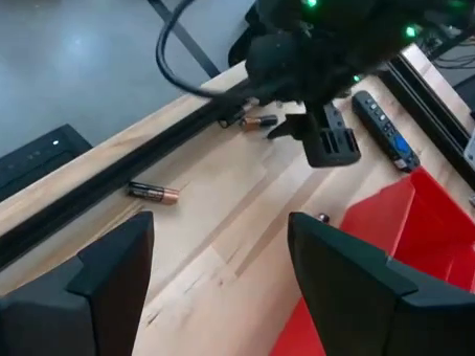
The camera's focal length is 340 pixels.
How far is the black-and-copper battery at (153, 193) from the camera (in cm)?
32.0
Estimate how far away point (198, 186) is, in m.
0.349
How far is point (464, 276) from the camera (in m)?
0.325
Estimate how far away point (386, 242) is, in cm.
29.9
